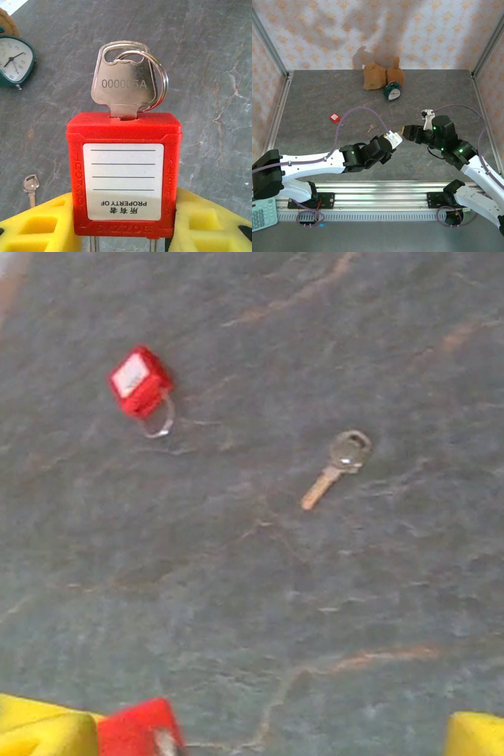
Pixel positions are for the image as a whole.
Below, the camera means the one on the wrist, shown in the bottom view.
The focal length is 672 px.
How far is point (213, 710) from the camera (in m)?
0.367
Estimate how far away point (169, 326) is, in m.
0.531
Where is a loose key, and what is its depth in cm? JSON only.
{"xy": [336, 465], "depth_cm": 37.6}
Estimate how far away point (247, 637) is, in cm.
37.2
